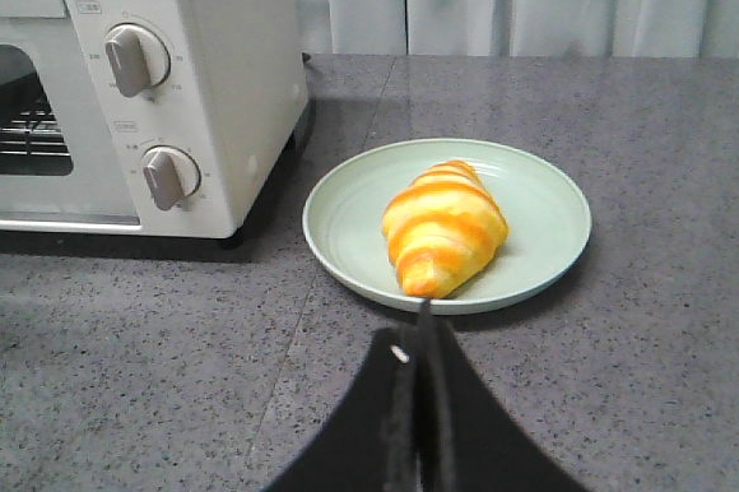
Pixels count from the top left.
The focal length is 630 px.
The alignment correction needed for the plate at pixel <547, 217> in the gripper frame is 9.8 centimetres right and 9.6 centimetres down.
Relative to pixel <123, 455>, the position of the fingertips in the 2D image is higher.
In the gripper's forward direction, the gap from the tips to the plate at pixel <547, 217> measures 31.8 centimetres.
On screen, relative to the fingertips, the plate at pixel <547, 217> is higher.
